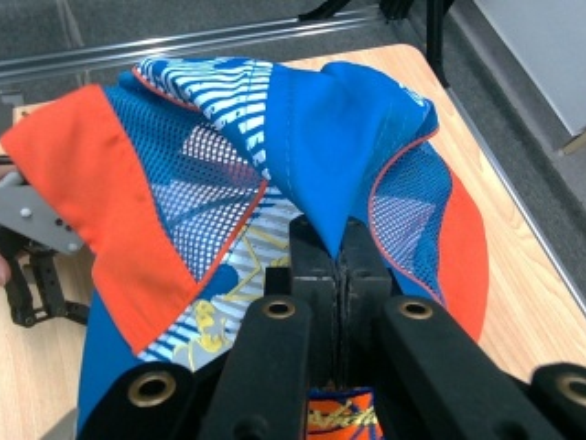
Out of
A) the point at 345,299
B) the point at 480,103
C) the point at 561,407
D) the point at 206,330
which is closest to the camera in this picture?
the point at 561,407

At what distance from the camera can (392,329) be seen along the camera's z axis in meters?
0.067

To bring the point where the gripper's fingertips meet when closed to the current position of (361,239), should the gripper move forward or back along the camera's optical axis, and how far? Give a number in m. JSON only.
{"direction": "back", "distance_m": 0.018}

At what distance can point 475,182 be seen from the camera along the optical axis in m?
0.488

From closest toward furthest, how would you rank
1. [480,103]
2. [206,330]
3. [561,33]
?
[206,330]
[561,33]
[480,103]

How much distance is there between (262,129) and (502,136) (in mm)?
1491

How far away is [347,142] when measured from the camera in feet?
0.357

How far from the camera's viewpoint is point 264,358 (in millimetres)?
58

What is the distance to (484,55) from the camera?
1.499 m

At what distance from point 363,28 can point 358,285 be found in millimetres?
1644

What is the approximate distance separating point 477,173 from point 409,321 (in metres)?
0.482

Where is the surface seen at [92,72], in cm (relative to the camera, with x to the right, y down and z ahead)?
(-64.2, -47.2, 126.3)

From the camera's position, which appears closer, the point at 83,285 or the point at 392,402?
the point at 392,402

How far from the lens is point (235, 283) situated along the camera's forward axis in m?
0.127

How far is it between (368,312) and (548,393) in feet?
0.107

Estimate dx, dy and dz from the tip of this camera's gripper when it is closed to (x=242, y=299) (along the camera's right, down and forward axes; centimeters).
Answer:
(-2.4, 1.8, 1.2)

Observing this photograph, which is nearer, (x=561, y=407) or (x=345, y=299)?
(x=561, y=407)

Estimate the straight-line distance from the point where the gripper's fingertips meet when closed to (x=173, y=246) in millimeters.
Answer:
53

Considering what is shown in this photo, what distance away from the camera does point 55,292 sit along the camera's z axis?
11.92 inches

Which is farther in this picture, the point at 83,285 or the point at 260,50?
the point at 260,50

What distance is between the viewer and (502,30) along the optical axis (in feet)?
4.661

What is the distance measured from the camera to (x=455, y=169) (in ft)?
1.610

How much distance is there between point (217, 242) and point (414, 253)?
0.066m

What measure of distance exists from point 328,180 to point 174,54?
1.391 meters

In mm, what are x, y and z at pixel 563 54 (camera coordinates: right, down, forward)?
(859, -527, 1260)

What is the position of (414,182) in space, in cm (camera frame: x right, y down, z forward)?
(4.4, -1.3, 14.3)

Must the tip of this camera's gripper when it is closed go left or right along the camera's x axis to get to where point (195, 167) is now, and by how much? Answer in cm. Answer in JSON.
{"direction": "left", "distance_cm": 4.2}
